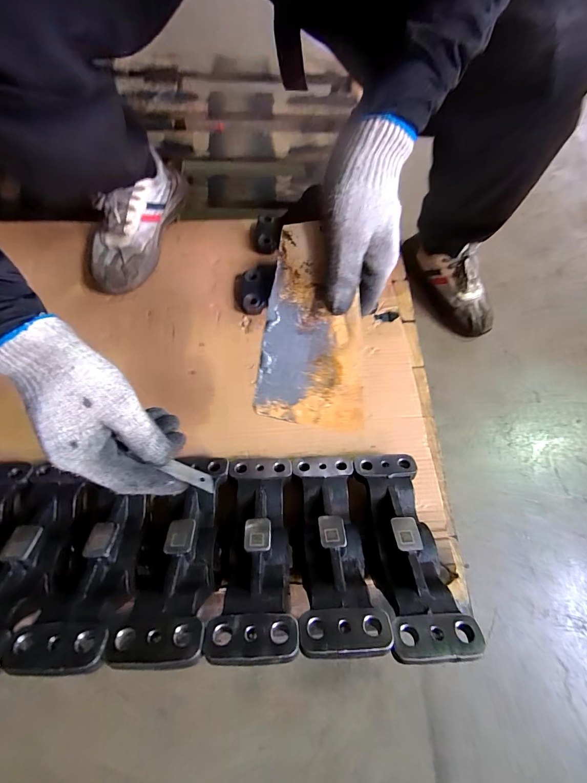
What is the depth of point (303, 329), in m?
0.314
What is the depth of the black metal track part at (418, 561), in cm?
39.1
